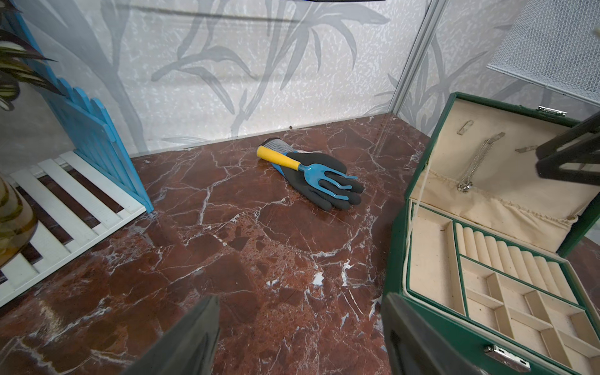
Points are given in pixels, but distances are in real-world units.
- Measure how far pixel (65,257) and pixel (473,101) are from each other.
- 58.7 centimeters.
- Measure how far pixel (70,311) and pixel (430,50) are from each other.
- 96.4 centimeters.
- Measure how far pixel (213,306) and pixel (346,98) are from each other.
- 69.2 centimeters.
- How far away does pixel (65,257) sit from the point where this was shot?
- 26.2 centimeters.
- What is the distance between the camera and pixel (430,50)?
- 66.6 centimeters.
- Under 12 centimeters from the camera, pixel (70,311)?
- Nope.
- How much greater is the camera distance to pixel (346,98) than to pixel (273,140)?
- 17.9 centimeters.
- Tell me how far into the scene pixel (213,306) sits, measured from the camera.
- 9.3 centimeters.
